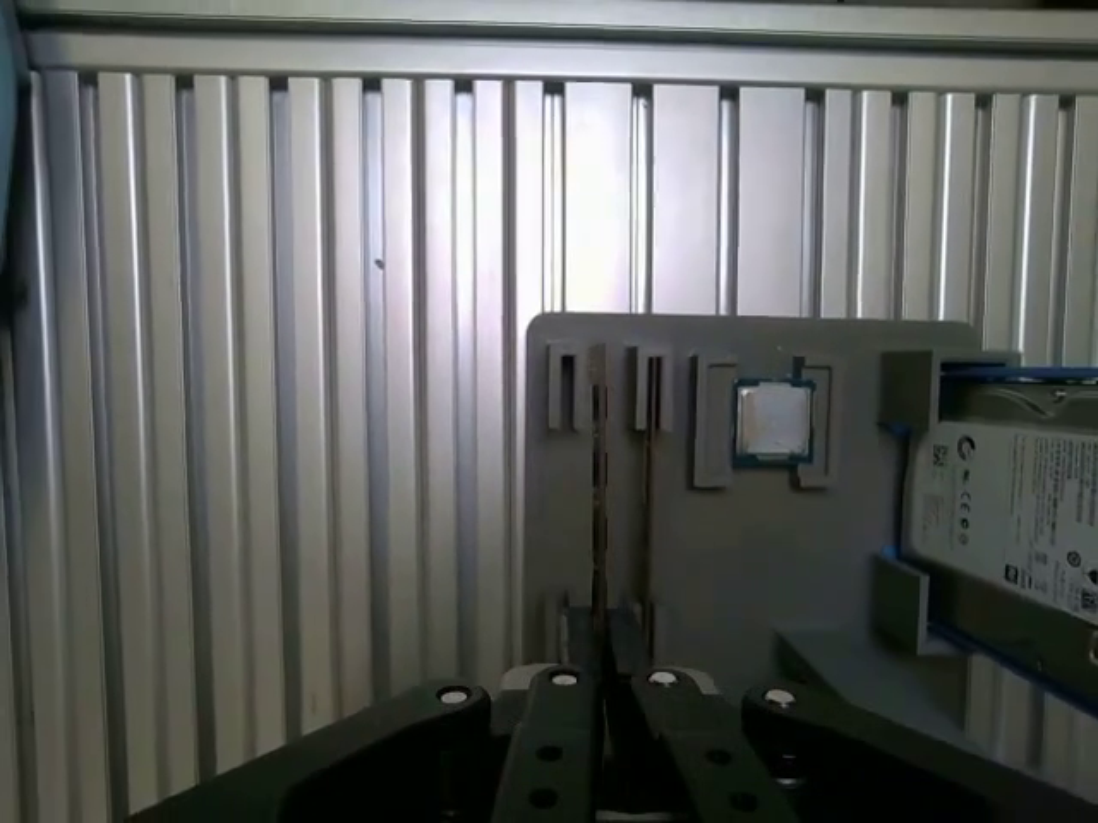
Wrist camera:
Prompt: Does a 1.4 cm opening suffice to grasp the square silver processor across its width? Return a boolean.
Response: false

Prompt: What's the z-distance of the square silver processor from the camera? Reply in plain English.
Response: Along the camera's viewing axis, the square silver processor is 28.9 cm out.

